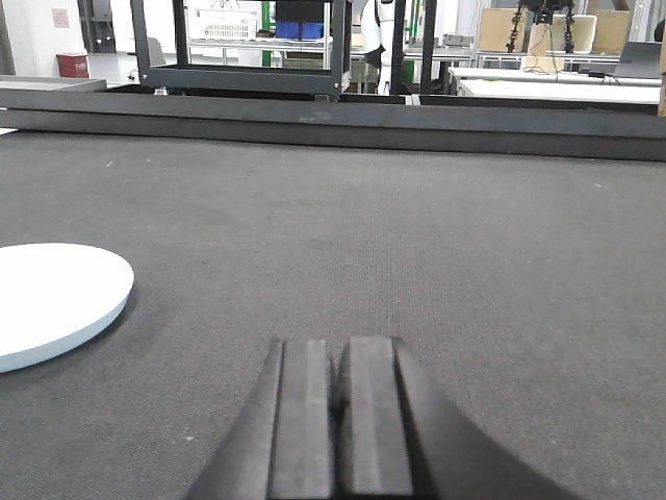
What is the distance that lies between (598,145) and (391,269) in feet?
2.09

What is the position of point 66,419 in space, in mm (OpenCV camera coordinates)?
(-160, 112, 312)

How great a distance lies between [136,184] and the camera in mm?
748

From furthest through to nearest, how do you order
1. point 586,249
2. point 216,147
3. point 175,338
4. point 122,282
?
point 216,147, point 586,249, point 122,282, point 175,338

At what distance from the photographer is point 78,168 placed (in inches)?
32.52

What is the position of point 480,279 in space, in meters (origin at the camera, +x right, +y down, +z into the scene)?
(0.142, 0.045, 0.498)

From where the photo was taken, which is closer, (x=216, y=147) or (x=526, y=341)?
(x=526, y=341)

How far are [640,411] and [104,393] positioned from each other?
34.4cm

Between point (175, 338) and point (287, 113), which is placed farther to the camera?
point (287, 113)

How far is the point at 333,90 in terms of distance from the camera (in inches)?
65.49

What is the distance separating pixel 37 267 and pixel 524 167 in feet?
2.43

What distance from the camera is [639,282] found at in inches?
19.69

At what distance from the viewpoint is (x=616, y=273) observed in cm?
51.6

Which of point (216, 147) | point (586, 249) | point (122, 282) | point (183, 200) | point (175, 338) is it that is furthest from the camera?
point (216, 147)

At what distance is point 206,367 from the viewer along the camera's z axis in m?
0.36

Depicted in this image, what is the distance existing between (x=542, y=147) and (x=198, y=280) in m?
0.73

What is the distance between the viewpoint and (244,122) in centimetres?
101.6

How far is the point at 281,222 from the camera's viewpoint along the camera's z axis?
62.5cm

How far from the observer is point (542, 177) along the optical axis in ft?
2.71

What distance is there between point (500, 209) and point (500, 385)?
0.37 meters

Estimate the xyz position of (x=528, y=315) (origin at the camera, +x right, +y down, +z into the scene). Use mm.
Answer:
(166, 70, 440)

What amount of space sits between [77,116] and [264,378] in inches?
43.97
